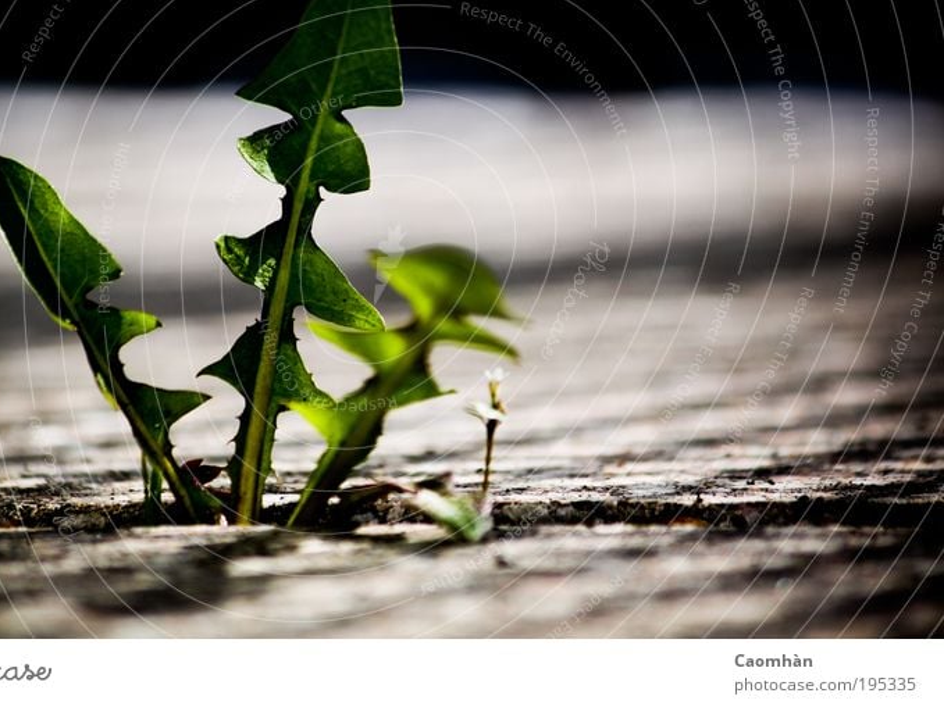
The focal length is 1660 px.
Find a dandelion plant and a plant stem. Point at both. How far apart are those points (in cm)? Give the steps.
Dandelion plant: pixel (281, 277), depth ≈ 25.5 cm
Plant stem: pixel (271, 338), depth ≈ 25.5 cm
Difference in the image plane ≈ 1.0 cm
Depth difference = 25.5 − 25.5 = 0.0 cm
Total distance = √(difference in the image plane² + depth difference²) = √(1.0² + 0.0²) = 1.0 cm
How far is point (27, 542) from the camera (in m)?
0.25
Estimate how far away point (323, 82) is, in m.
0.25
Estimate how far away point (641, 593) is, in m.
0.24
